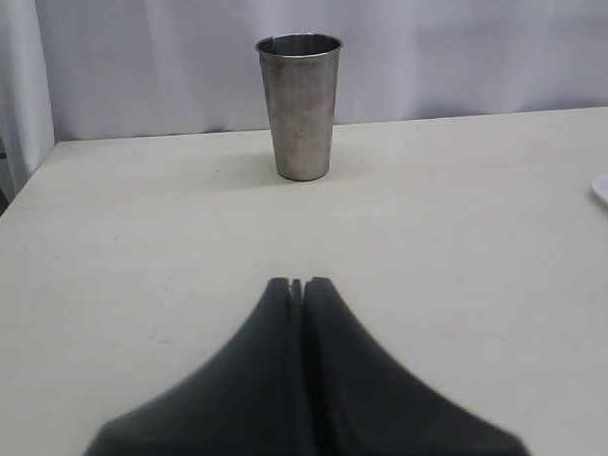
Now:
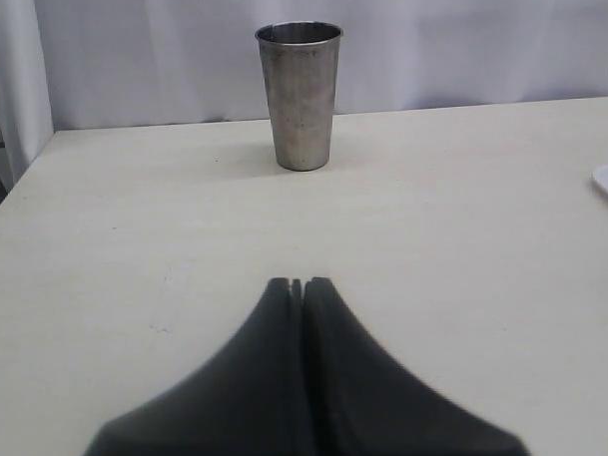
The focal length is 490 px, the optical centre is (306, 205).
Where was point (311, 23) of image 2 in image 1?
[311, 35]
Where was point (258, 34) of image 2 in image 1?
[258, 46]
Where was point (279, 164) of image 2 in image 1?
[279, 174]
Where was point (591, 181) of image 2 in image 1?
[590, 191]
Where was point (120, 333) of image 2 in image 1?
[120, 345]
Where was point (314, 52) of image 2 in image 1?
[314, 64]
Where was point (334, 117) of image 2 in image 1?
[335, 127]
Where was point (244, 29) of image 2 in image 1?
[243, 40]
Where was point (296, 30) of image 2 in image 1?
[296, 42]
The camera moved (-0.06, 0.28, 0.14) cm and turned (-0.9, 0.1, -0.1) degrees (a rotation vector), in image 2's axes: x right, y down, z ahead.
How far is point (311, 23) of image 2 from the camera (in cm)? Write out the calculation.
In image 1: (311, 35)
Lens distortion: small
With the camera's turn undone = (311, 35) rotated by (0.9, -0.1, 0.1) degrees = (310, 26)
Shift in y = 26 - 23 = 3 px, too small to triangulate
Depth: about 52.8 cm
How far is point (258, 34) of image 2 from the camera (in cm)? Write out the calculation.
In image 1: (258, 46)
Lens distortion: small
With the camera's turn undone = (258, 46) rotated by (0.9, -0.1, 0.1) degrees = (257, 37)
Shift in y = 37 - 34 = 3 px, too small to triangulate
Depth: about 49.5 cm
